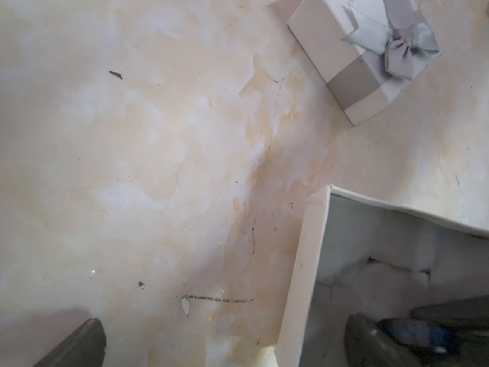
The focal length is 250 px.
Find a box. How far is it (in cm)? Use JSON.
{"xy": [333, 11], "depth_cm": 13.9}
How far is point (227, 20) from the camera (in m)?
0.14
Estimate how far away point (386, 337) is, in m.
0.08
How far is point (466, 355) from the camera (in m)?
0.08
